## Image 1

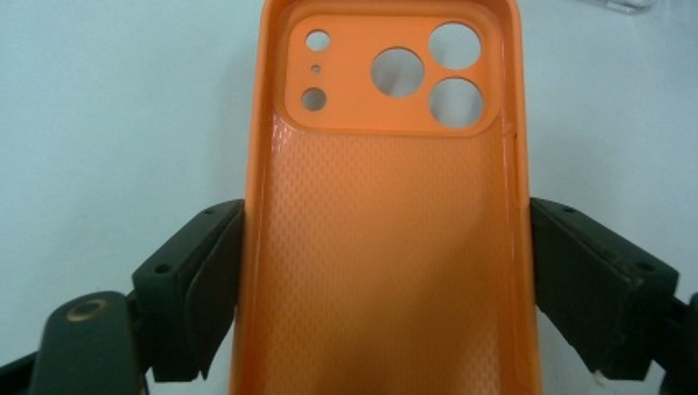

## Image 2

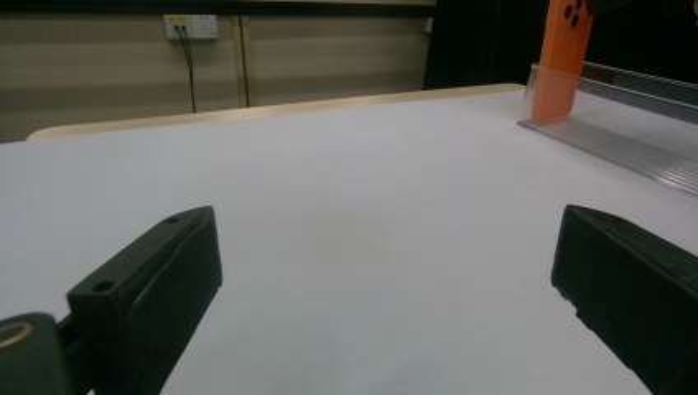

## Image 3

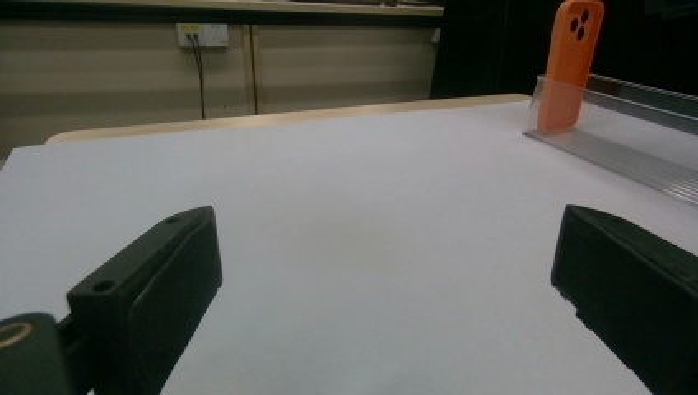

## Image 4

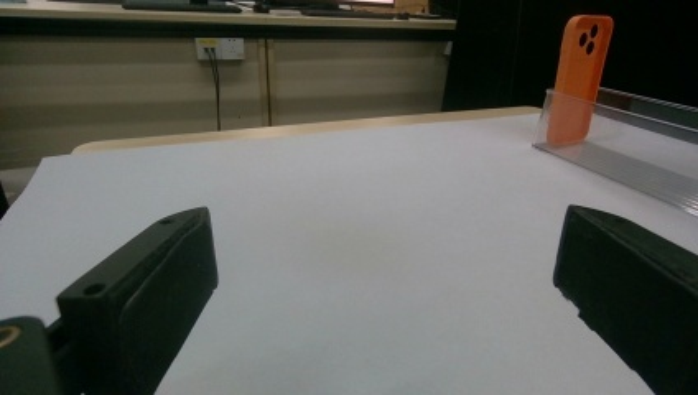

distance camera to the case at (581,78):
446 mm
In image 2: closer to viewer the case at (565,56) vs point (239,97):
the case at (565,56)
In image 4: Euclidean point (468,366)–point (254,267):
142 mm
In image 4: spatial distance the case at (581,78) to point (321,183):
361 mm
